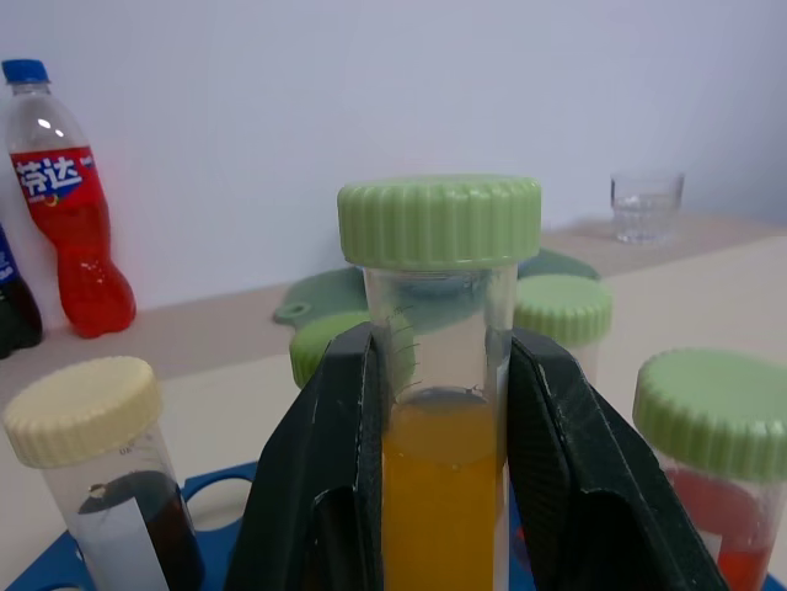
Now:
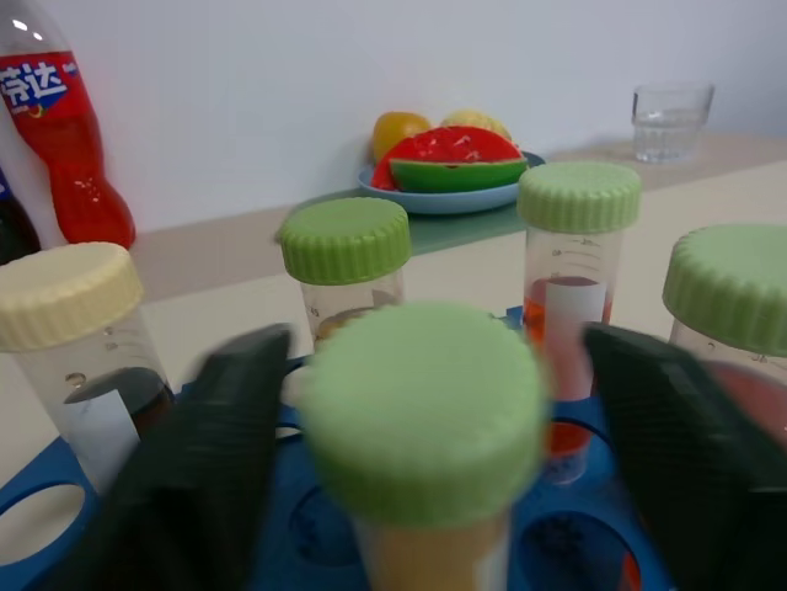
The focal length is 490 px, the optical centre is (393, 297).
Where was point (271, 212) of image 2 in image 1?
[268, 290]
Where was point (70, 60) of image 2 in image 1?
[88, 154]
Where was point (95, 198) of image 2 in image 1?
[99, 280]
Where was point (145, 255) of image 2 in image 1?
[145, 333]
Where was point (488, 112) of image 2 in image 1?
hidden
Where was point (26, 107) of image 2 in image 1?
[42, 197]
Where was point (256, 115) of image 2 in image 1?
[257, 200]
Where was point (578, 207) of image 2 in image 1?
[558, 323]
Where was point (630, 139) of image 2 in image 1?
[610, 221]
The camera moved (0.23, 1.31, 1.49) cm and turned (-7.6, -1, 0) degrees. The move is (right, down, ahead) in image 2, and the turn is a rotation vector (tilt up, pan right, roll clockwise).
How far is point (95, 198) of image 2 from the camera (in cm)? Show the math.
In image 1: (99, 280)
Lens distortion: small
Without the rotation = (99, 280) rotated by (7.6, 1, 0) degrees = (107, 215)
Shift in y = 215 - 198 = 17 px
Pixels from centre = 215 - 297 = -82 px
Depth = (focal length * move down - pixels from centre * move ahead) / shift = (490 * 1.31 - (-82) * 1.49) / 17 = (641.9 - (-122.18)) / 17 = 764.08 / 17 = 44.9 cm
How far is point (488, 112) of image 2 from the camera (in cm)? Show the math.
In image 1: hidden, so can't triangulate
Depth by eye ≈ 59.3 cm
